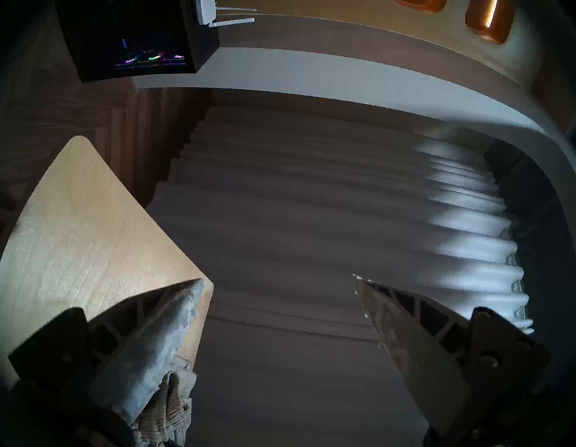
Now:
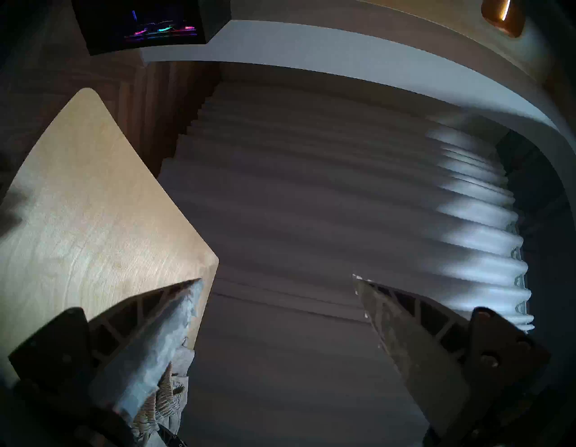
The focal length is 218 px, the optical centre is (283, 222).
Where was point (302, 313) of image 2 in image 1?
[301, 334]
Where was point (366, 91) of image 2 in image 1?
[353, 109]
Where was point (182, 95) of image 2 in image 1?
[174, 120]
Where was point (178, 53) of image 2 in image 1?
[169, 80]
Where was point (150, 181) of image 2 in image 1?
[143, 217]
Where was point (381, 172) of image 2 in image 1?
[372, 188]
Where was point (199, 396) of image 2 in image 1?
[202, 423]
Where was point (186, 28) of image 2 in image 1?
[176, 57]
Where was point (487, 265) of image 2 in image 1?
[482, 273]
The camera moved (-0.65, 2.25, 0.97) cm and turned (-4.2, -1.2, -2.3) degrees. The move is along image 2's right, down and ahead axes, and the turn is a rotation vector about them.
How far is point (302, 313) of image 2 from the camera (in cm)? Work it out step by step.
Match in image 1: (301, 334)
Lens distortion: small
Without the rotation = (301, 334) rotated by (4.2, 1.2, 2.3) degrees = (301, 315)
Disparity in y = 315 - 313 = 2 px, too small to triangulate
Depth by eye ~ 110.8 cm
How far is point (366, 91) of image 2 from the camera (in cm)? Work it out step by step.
Match in image 1: (353, 109)
Lens distortion: too large to triangulate
Depth by eye ~ 178.3 cm
